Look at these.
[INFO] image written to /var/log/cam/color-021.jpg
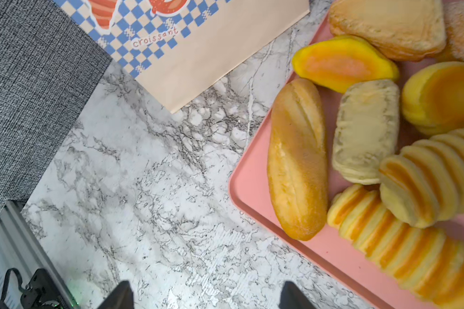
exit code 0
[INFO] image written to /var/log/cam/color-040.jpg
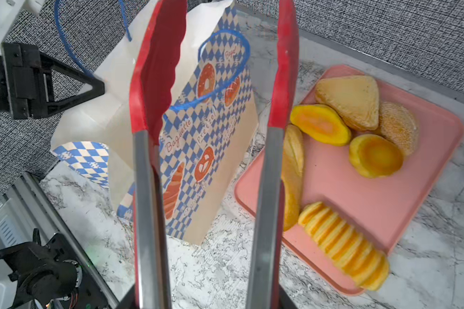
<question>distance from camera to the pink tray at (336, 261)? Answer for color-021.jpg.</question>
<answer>I'd estimate 27.8 cm.</answer>
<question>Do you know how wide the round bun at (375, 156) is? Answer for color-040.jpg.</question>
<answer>Best guess: 9.2 cm.</answer>
